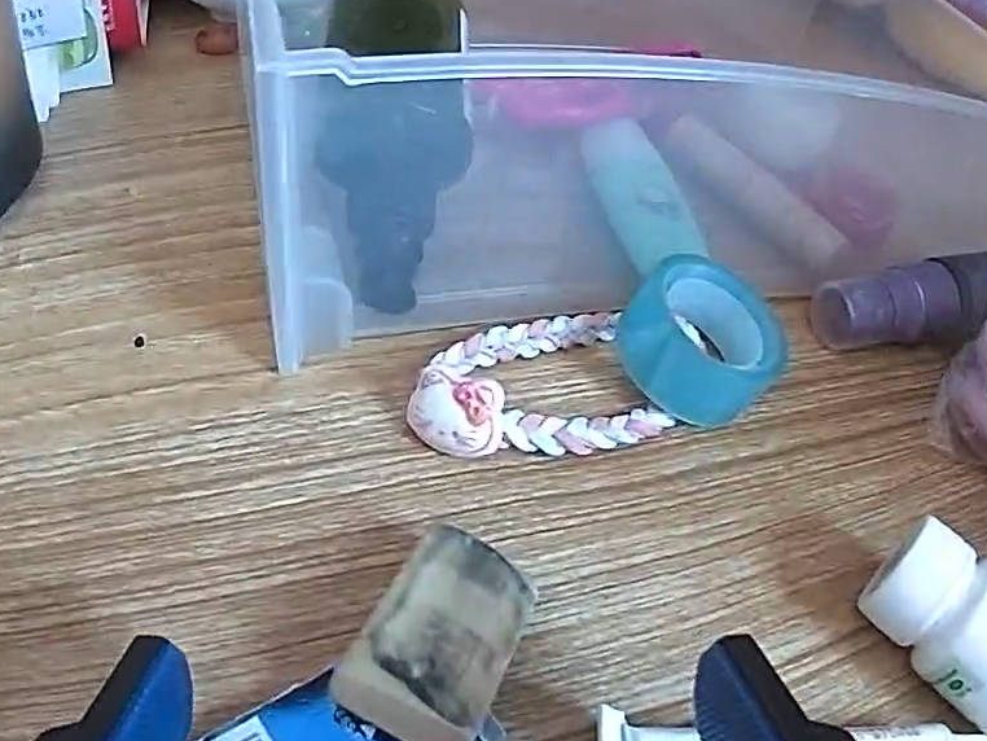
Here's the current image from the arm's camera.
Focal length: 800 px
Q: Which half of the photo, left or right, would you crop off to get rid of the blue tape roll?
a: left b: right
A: b
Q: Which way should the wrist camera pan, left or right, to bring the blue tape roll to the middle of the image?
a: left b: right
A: b
